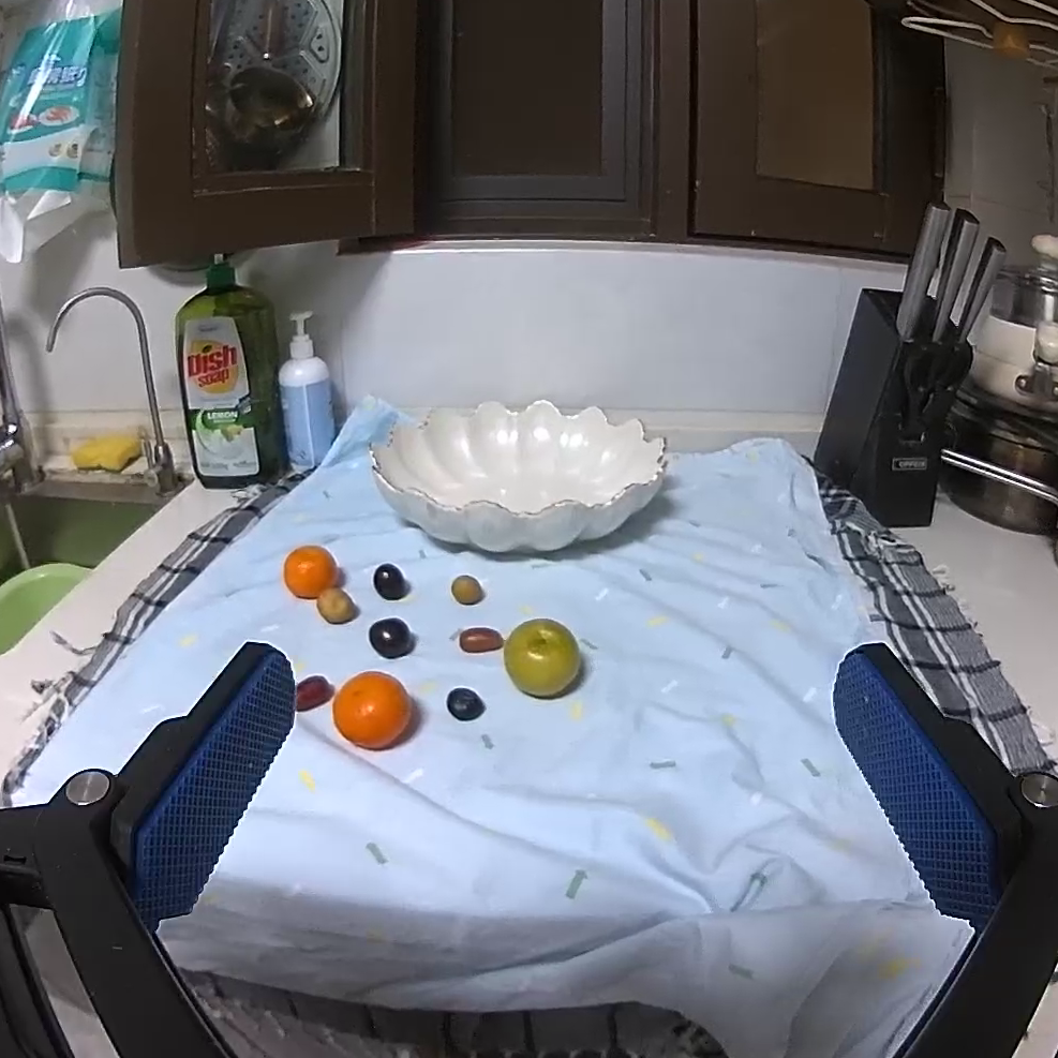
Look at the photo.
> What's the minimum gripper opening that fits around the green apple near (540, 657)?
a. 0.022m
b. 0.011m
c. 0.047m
c
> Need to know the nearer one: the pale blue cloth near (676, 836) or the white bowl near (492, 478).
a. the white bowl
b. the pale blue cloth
b
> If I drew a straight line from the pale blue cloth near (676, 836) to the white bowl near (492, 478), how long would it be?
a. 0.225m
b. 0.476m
b
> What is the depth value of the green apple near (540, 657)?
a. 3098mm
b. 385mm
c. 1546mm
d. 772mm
b
